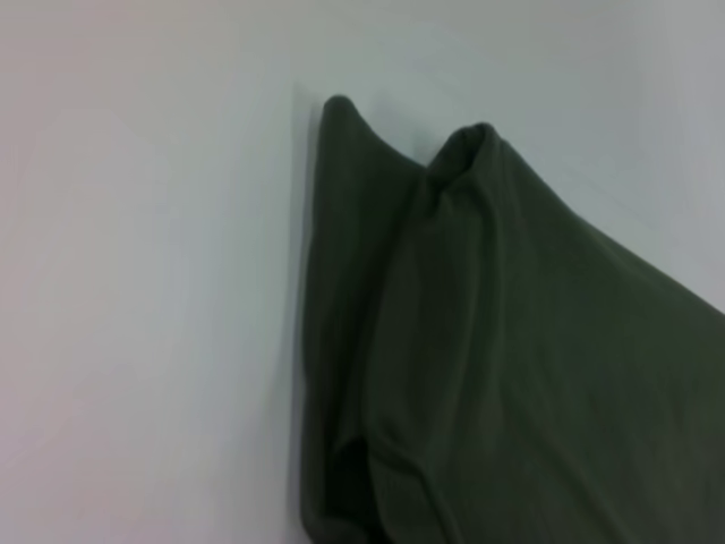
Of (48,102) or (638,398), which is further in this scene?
(638,398)

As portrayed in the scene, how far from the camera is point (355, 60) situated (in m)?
0.323

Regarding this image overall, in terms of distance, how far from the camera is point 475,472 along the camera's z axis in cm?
25.2

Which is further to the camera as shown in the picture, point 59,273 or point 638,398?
point 638,398

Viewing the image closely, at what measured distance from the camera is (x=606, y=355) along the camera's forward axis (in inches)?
13.44

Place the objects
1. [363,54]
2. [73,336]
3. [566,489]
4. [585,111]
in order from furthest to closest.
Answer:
[585,111]
[363,54]
[566,489]
[73,336]

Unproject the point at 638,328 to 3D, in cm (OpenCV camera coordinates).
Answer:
(15.1, 2.8, 37.2)

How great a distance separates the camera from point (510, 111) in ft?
1.291

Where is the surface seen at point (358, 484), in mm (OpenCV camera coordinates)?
(1, 67, 223)

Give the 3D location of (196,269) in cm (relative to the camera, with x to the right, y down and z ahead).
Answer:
(-5.1, -0.2, 22.1)

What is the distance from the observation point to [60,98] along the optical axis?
217 millimetres

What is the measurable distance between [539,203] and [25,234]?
23.1 cm

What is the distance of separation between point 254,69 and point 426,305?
0.383ft

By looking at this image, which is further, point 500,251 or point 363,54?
point 363,54

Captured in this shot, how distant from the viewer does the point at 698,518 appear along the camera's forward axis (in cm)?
32.9

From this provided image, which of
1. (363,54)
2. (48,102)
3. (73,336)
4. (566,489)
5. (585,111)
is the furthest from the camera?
(585,111)

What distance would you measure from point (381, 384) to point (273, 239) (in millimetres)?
64

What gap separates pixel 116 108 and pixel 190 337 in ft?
0.268

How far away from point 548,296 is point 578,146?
0.138m

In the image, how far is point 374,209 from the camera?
0.284 m

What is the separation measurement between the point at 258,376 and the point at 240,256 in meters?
0.042

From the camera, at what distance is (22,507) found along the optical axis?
16.4cm

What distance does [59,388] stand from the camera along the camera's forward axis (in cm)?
18.0
